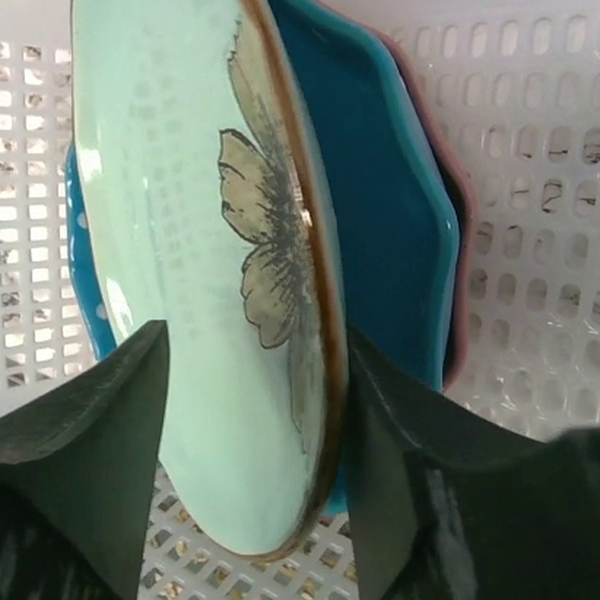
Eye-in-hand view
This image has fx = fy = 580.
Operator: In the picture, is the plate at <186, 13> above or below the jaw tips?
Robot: above
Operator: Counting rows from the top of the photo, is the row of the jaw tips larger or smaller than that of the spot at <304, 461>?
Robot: smaller
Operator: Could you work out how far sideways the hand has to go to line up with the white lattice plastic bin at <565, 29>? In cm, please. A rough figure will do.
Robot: 9 centimetres to the right
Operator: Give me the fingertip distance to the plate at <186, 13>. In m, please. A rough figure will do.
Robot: 0.08 metres
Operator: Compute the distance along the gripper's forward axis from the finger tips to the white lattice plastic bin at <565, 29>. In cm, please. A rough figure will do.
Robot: 8 centimetres
